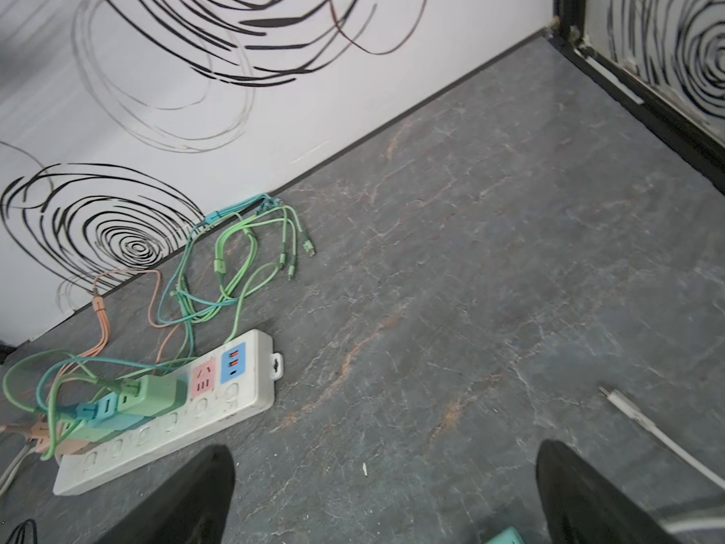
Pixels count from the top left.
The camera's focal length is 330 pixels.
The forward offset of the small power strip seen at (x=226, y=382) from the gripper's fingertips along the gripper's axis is 19.8 centimeters.
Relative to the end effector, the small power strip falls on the left.
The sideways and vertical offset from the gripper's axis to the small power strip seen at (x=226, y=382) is 16.2 centimeters left and 16.4 centimeters down.
